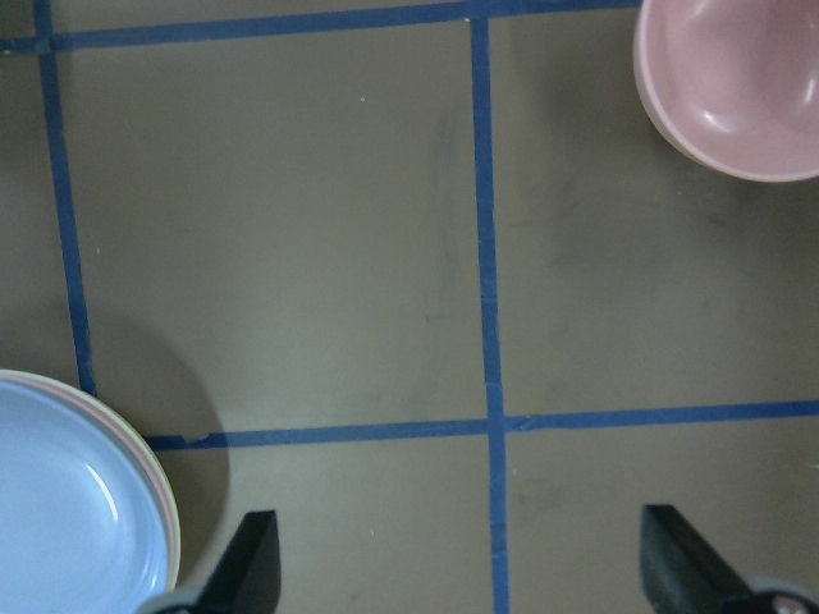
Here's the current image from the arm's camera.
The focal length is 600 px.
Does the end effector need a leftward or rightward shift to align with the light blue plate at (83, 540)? left
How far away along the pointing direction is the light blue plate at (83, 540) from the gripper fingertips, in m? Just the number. 0.197
